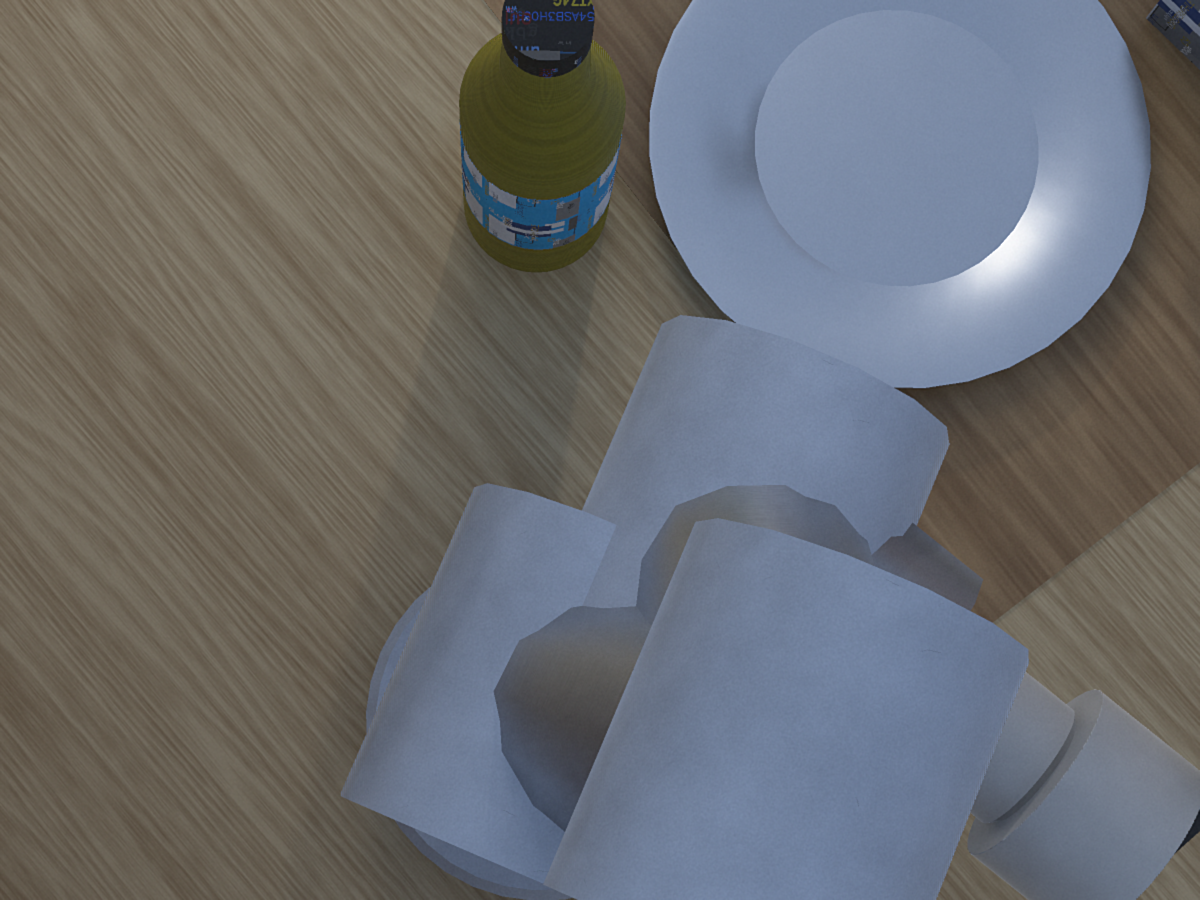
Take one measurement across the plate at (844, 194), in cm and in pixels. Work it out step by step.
Actual size ≈ 20.3 cm
Edge pixels: (656, 194), (1146, 194)
Size in the image = 1146 - 656 = 490 px
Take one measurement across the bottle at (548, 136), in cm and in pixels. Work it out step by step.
Actual size ≈ 5.8 cm
Edge pixels: (460, 136), (621, 136)
Size in the image = 621 - 460 = 161 px
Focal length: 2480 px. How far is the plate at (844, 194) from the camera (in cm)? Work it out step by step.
Distance = focal length × actual size / size in the image = 2480 × 20.3 / 490 = 102.7 cm
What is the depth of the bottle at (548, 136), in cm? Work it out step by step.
Distance = focal length × actual size / size in the image = 2480 × 5.8 / 161 = 89.3 cm
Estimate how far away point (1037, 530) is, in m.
1.013
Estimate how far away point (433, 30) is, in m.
1.037
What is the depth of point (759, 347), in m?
0.789
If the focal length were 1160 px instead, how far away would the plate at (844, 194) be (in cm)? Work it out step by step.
Distance = focal length × actual size / size in the image = 1160 × 20.3 / 490 = 48.1 cm
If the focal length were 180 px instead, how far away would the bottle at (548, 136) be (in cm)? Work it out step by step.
Distance = focal length × actual size / size in the image = 180 × 5.8 / 161 = 6.5 cm
